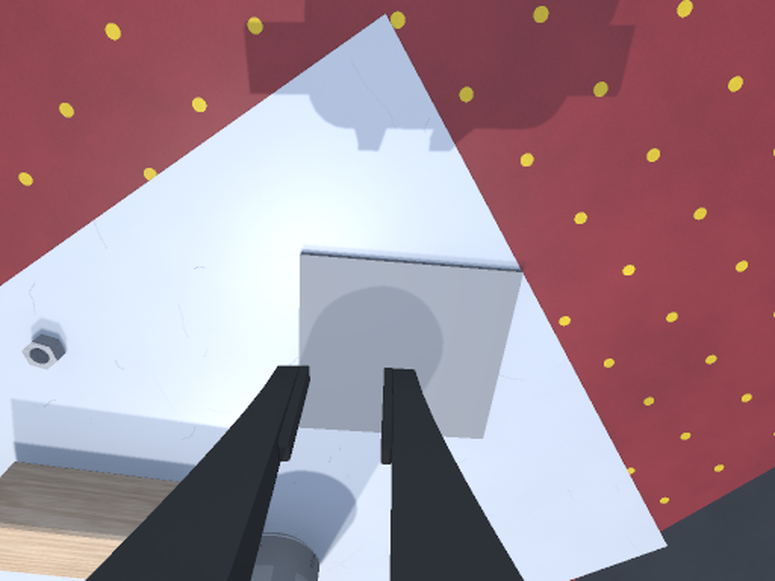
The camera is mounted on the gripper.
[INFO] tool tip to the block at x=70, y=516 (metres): 0.197
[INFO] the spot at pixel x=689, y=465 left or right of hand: right
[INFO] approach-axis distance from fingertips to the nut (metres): 0.078
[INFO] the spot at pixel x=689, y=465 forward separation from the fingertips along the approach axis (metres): 0.089
